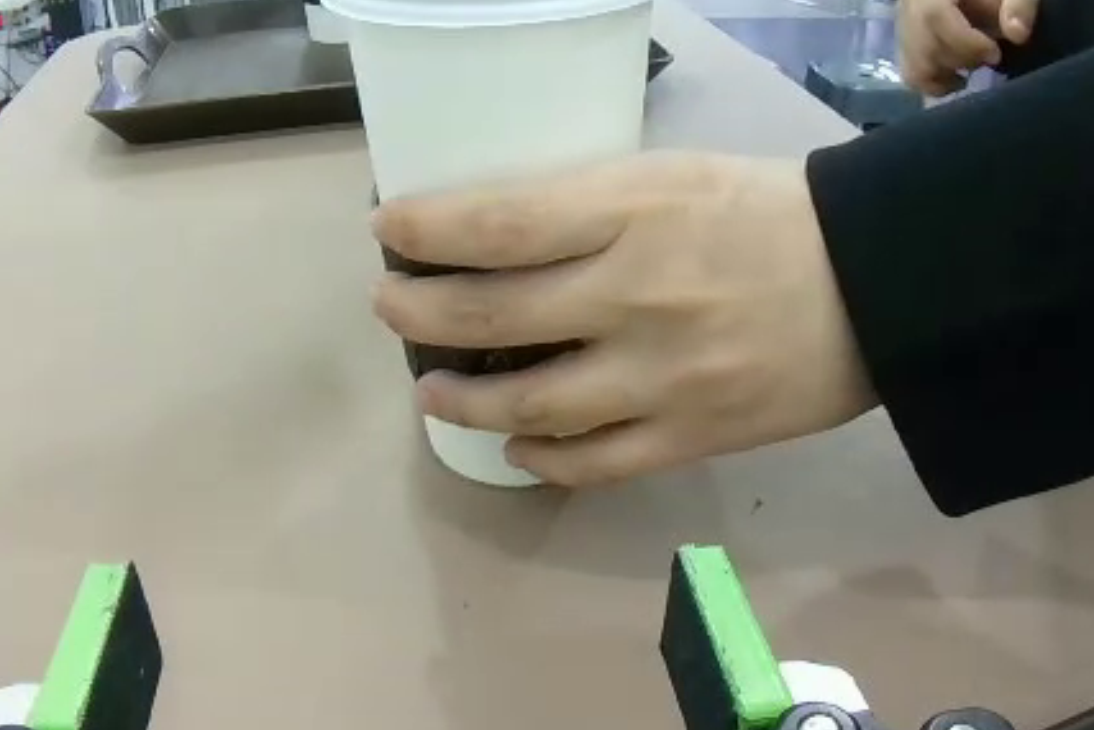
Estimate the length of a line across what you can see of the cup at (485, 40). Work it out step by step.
True size ~ 7.5 cm
Opposite edges: (354, 62), (650, 14)
Size in the image = sqrt((650 - 354)**2 + (62 - 14)**2) = 300 px
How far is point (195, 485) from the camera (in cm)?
29.1
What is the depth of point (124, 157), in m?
0.543
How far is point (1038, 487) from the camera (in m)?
0.218
